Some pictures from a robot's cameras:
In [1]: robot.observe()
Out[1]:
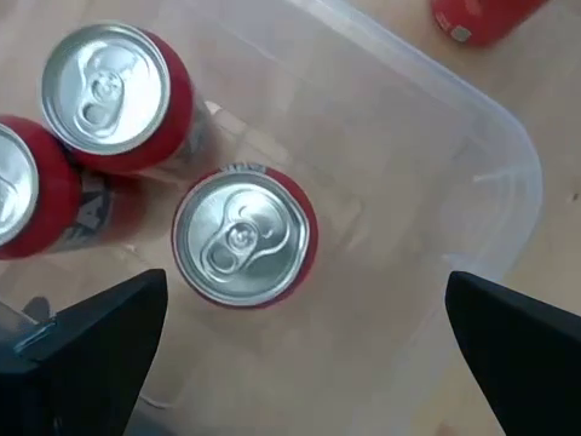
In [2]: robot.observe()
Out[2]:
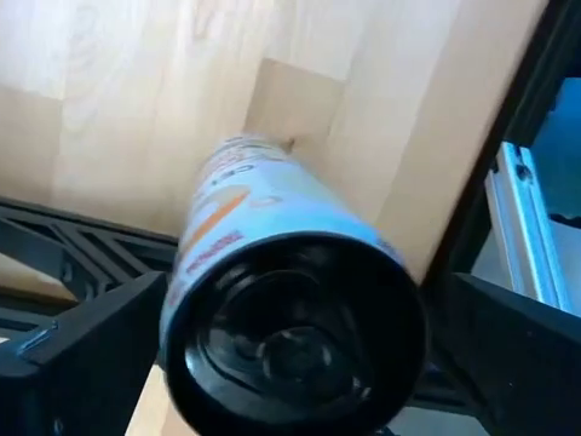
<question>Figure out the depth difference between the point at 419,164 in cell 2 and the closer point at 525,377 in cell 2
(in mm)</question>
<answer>161 mm</answer>
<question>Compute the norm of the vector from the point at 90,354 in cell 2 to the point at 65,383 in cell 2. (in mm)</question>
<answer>7 mm</answer>
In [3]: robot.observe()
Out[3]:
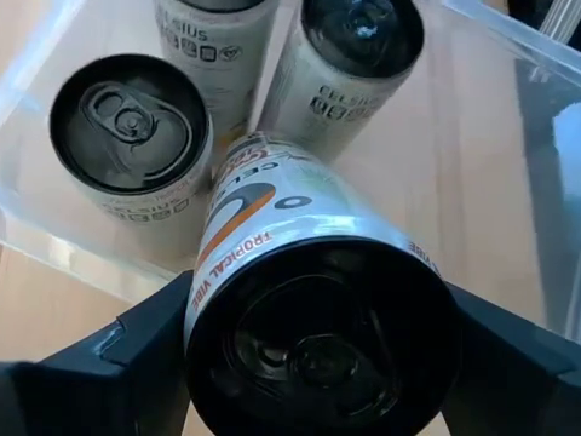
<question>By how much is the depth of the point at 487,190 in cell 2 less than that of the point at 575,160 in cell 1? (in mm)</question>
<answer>47 mm</answer>
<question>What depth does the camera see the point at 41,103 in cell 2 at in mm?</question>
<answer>192 mm</answer>
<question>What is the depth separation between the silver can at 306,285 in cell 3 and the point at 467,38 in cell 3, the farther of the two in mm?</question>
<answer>311 mm</answer>
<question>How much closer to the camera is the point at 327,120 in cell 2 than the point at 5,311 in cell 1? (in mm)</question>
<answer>48 mm</answer>
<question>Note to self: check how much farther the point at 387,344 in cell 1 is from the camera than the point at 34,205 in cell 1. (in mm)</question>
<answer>137 mm</answer>
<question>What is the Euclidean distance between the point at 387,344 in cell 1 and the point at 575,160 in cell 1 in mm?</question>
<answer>188 mm</answer>
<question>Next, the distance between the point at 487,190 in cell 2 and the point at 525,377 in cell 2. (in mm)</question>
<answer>191 mm</answer>
